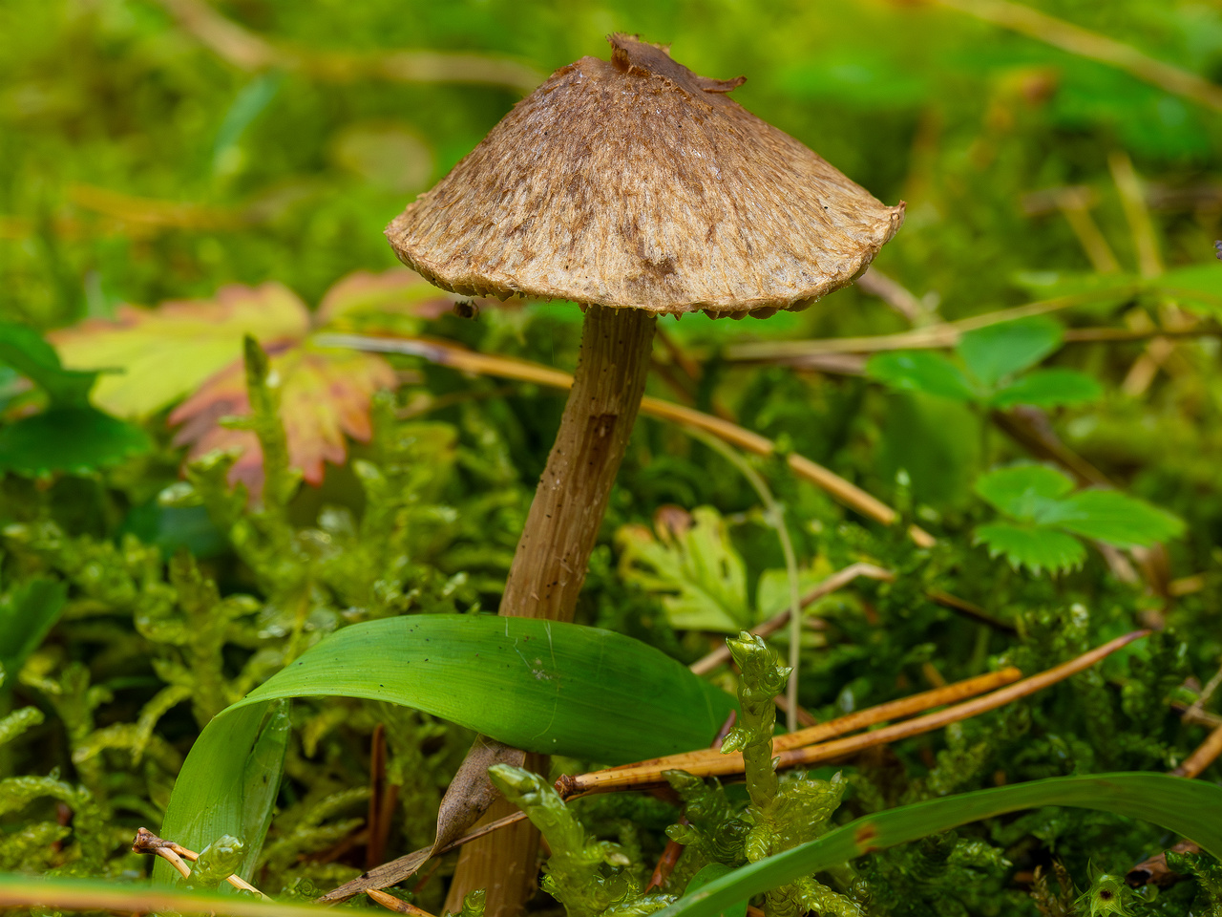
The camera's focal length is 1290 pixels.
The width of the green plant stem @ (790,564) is 1 millimetre.
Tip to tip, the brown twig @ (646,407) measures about 58 millimetres.
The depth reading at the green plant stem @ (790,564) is 98 millimetres.
